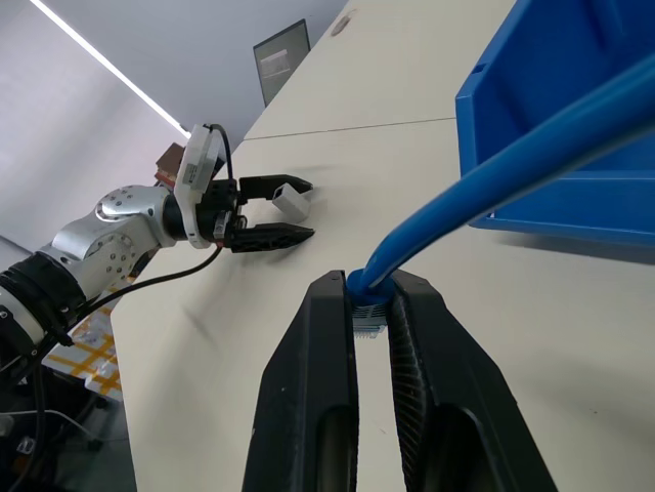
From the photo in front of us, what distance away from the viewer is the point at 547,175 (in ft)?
0.173

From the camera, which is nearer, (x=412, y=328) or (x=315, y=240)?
(x=412, y=328)

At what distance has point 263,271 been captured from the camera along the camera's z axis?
1.285ft

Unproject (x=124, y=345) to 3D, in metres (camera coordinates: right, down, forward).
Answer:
(-0.263, 0.133, 0.533)

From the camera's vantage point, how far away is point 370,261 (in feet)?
0.254

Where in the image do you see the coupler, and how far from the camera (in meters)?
(292, 198), 0.381 meters

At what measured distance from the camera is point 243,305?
38.1cm

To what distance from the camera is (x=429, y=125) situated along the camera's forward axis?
1.158 ft

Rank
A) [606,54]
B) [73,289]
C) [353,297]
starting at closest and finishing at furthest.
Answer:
[353,297] < [606,54] < [73,289]

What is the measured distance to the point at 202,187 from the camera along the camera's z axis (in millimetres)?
350

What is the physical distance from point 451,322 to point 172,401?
36.5 centimetres

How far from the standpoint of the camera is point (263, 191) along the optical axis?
0.405m

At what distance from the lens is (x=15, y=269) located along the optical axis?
0.306 meters

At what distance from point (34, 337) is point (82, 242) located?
0.263ft

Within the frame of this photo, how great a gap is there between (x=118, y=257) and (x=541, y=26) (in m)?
0.348

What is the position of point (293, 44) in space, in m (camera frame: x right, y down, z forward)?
(-0.074, -0.516, 1.030)

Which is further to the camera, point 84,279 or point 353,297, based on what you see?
point 84,279

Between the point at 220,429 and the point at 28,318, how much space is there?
166mm
